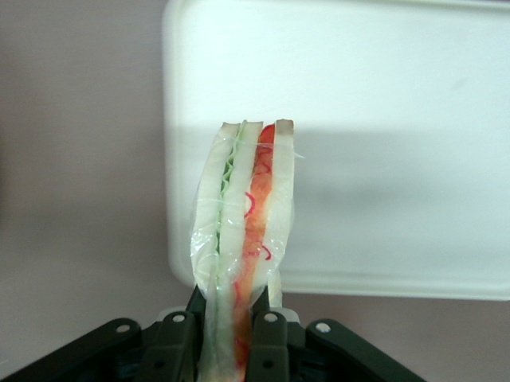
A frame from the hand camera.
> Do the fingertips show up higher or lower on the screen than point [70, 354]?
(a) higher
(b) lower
a
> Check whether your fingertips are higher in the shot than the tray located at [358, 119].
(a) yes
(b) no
b
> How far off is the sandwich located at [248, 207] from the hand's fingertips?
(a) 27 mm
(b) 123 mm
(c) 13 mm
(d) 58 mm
d
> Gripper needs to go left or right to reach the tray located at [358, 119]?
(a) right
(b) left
a
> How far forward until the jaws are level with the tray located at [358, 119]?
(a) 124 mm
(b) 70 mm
a
